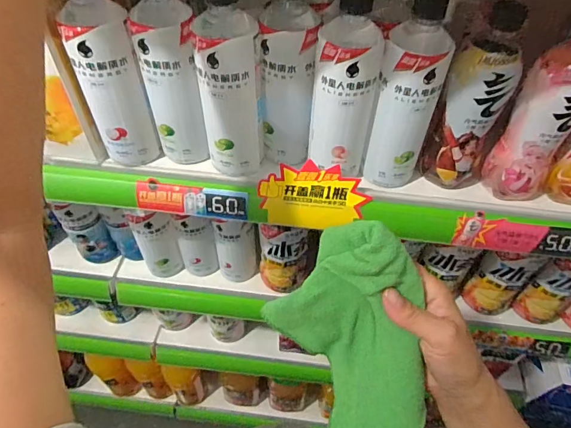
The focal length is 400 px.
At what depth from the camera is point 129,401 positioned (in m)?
1.331

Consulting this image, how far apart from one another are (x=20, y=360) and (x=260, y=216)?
1.088 ft

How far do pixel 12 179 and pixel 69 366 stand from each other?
4.232 ft

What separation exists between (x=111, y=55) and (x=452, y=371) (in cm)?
41.7

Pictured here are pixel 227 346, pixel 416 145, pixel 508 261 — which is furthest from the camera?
pixel 227 346

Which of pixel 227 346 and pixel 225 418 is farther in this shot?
pixel 225 418

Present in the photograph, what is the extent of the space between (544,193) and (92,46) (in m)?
0.535

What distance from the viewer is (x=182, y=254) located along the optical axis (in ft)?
2.408

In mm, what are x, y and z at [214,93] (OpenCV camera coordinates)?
(-72, -124, 414)

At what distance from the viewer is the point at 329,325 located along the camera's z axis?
0.316 meters

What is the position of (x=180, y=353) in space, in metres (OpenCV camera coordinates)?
(-0.267, 0.356, 1.055)

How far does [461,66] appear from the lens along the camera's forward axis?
1.301 ft

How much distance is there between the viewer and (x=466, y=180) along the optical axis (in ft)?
1.606

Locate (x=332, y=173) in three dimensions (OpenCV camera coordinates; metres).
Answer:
(0.056, -0.048, 0.472)

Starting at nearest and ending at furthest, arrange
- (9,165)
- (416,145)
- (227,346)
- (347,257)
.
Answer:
(9,165) < (347,257) < (416,145) < (227,346)

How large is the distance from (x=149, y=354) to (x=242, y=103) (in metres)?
0.827

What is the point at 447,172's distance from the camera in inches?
18.67

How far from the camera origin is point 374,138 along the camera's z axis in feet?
1.506

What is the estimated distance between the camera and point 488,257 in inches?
25.32

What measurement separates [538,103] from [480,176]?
4.63 inches

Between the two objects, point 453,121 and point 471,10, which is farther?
point 453,121

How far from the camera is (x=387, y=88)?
407 millimetres

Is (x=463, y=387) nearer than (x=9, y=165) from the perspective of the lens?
No
